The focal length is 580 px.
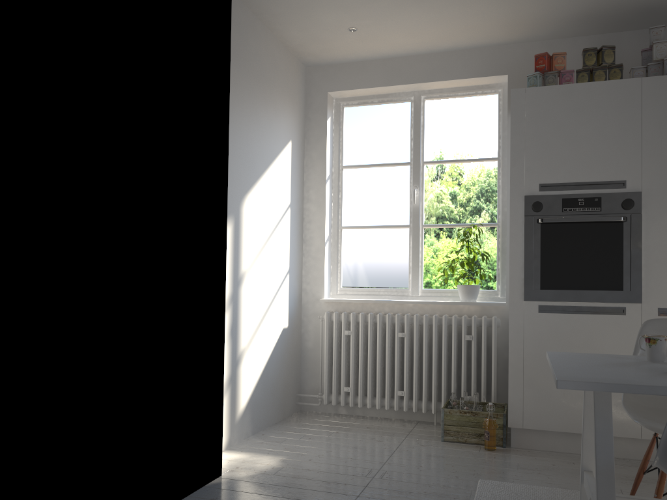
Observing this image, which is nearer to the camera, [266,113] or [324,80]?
[266,113]

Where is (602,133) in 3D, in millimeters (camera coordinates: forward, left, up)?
(3224, -1501, 779)

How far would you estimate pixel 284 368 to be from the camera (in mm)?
4001

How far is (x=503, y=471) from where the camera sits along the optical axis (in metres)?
2.92

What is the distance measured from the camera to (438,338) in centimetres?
391

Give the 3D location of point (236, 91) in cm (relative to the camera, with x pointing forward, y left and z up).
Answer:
(331, 56, 104)

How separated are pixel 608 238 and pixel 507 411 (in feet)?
3.93

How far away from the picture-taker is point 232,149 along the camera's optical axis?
3.27m

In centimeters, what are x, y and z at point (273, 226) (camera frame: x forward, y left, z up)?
(381, 40, 31)

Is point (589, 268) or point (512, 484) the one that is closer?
point (512, 484)

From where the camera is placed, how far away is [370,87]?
4.19 meters

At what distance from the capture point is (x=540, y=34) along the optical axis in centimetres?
374

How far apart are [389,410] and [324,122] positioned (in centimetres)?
216

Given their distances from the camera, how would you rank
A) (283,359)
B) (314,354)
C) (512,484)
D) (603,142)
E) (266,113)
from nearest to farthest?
1. (512,484)
2. (603,142)
3. (266,113)
4. (283,359)
5. (314,354)

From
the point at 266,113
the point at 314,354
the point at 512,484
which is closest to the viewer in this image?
the point at 512,484

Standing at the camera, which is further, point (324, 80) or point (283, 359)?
point (324, 80)

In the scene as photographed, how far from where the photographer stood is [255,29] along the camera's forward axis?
354 cm

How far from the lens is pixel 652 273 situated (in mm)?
3123

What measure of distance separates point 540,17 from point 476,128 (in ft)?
30.2

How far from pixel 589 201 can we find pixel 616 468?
1432 millimetres

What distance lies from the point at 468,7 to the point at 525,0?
0.32 metres

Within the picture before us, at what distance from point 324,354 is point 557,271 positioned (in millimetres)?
1762

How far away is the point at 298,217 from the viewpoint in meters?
4.22
